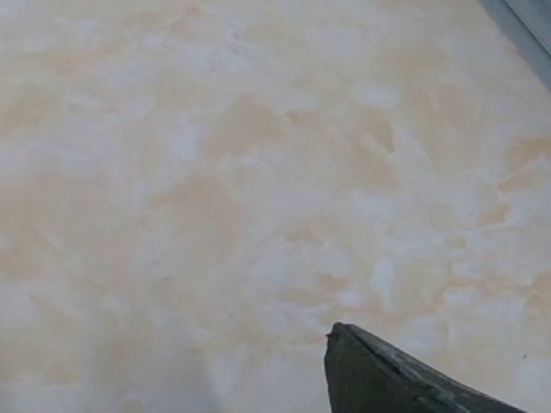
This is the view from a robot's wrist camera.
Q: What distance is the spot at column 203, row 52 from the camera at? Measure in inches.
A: 11.6 inches.
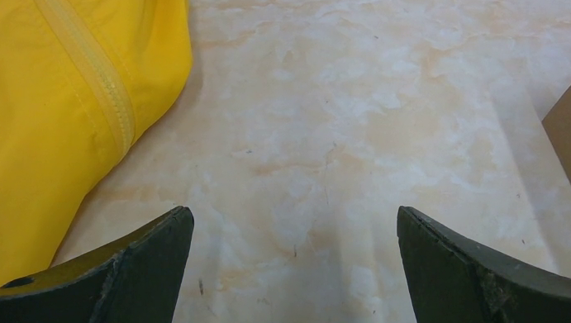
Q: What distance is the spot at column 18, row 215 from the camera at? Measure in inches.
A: 7.2 inches.
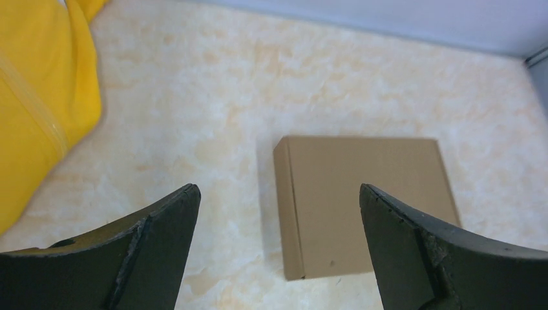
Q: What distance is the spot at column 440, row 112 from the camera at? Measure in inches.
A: 22.2 inches.
